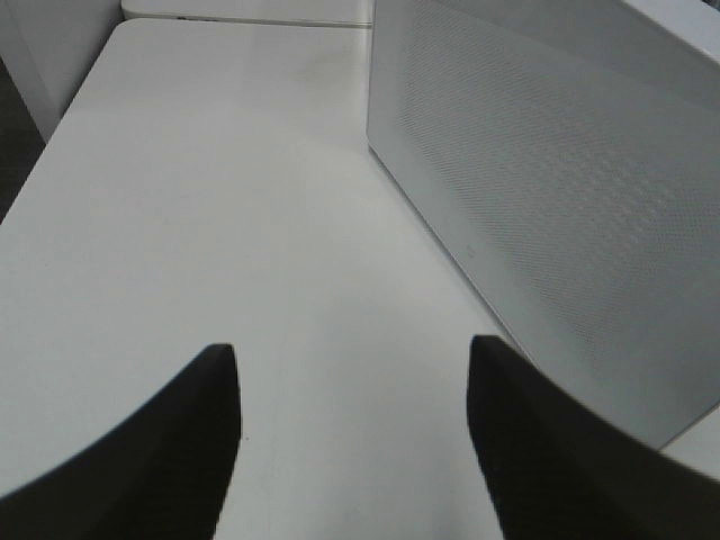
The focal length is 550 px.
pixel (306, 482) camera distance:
344 mm
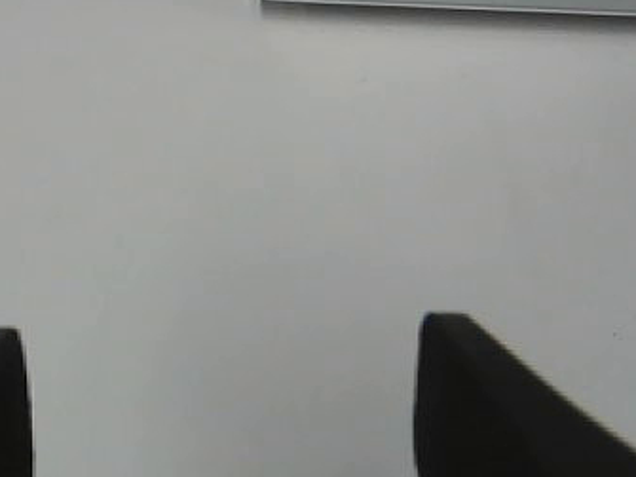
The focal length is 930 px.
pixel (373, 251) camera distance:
442 mm
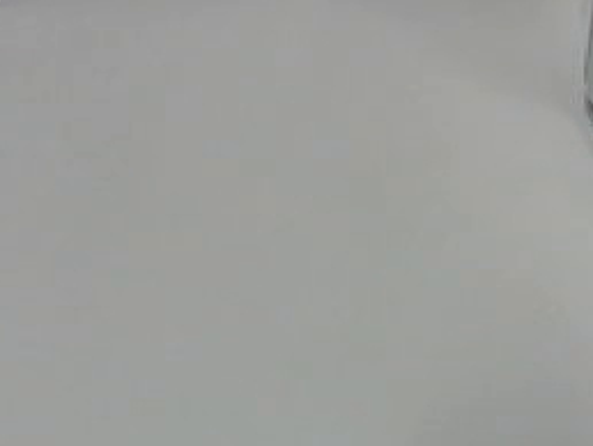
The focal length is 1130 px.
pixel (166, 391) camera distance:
449 mm
